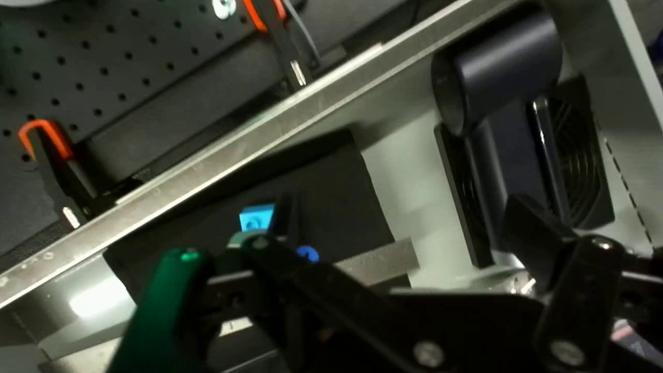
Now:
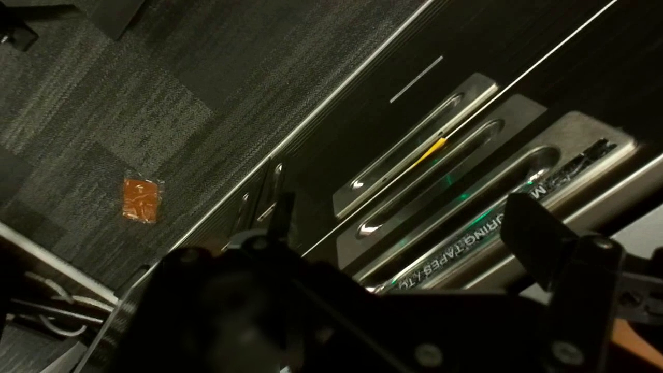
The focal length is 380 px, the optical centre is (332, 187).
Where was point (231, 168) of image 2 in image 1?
hidden
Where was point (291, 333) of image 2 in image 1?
on the gripper
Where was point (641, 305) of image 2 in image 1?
on the gripper
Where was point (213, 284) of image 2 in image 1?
on the gripper
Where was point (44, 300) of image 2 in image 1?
out of view
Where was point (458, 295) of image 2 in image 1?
on the gripper
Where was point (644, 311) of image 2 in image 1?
on the gripper
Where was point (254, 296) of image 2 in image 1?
on the gripper
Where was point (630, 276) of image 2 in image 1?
on the gripper
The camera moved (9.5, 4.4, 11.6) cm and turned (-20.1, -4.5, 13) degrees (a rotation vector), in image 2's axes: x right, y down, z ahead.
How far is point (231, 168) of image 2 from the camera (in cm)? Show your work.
Match in image 1: hidden, so can't triangulate
Depth by eye ≈ 101.0 cm
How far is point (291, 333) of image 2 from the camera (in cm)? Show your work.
Match in image 1: it moves with the camera, so can't triangulate
Depth by eye ≈ 9.9 cm
